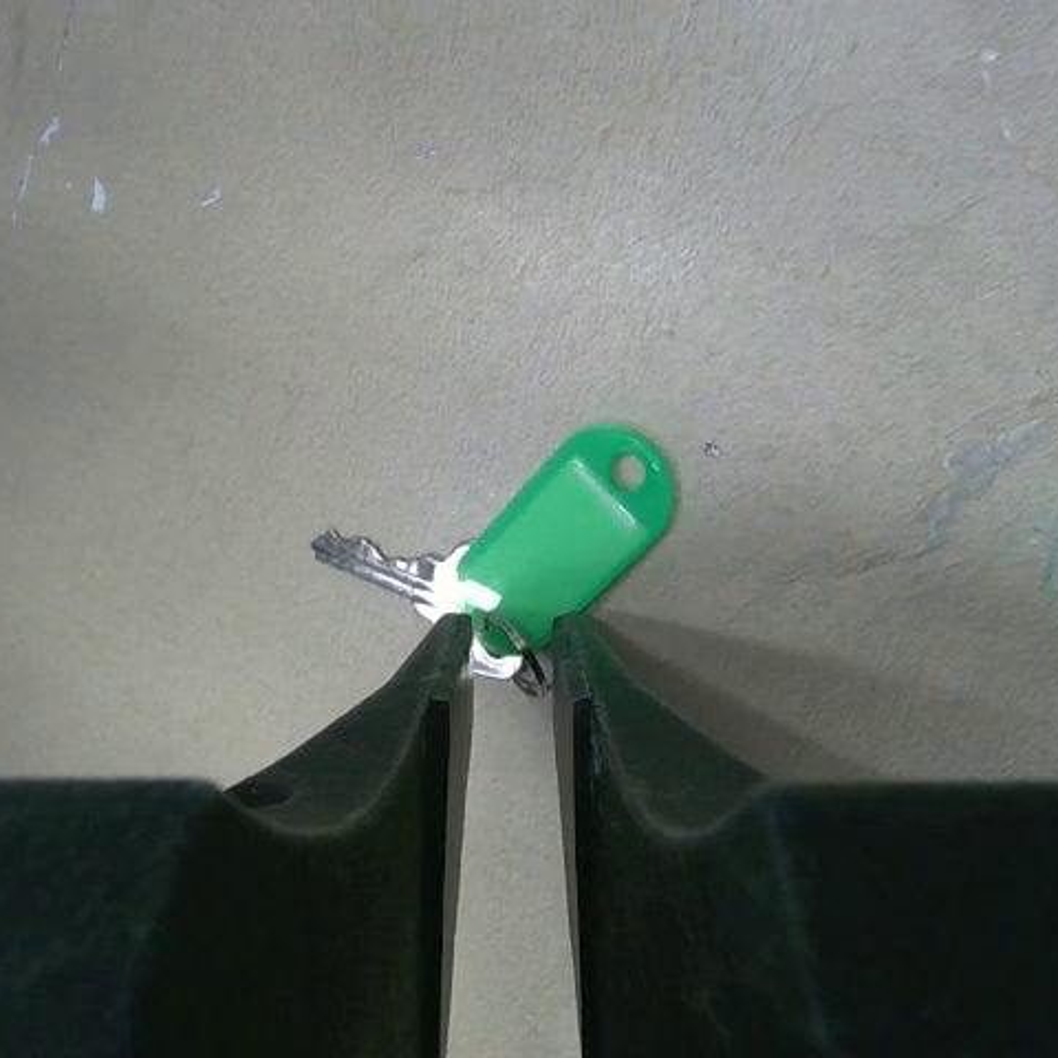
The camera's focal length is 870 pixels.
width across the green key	0.023 metres
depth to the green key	0.142 metres
